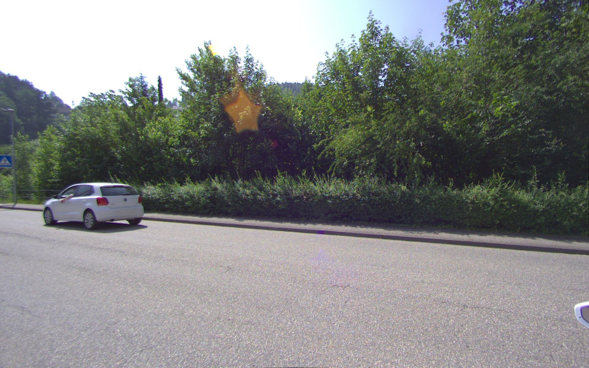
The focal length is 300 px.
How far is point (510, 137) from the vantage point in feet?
35.1

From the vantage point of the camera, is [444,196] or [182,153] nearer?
[444,196]

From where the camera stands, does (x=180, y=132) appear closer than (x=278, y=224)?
No

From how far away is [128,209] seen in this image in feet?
30.3

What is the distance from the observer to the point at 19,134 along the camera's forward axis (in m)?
24.2

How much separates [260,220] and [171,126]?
9674 mm

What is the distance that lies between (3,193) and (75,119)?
1310 cm

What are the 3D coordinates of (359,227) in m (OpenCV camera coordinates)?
(1.84, 1.16, 8.86)

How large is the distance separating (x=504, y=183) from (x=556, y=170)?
133 cm

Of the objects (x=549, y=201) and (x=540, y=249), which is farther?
(x=549, y=201)

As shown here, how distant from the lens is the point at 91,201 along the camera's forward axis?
931 cm

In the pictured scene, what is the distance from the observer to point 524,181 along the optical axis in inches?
375

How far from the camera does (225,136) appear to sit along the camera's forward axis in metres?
13.3

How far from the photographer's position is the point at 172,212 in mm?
12800

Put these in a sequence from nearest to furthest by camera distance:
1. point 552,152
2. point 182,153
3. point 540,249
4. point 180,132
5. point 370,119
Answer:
point 540,249 → point 552,152 → point 370,119 → point 182,153 → point 180,132

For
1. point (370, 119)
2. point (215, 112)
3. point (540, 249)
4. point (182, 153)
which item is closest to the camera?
point (540, 249)

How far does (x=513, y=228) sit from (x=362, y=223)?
3.92 metres

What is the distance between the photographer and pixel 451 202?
8537 mm

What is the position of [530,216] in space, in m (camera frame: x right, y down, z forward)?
(5.99, 0.74, 7.72)

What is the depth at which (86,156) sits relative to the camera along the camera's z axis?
17.9 m

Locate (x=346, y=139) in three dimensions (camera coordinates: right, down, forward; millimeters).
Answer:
(1617, -1457, 9775)

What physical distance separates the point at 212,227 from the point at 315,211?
3483 millimetres

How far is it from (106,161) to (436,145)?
19.6 metres
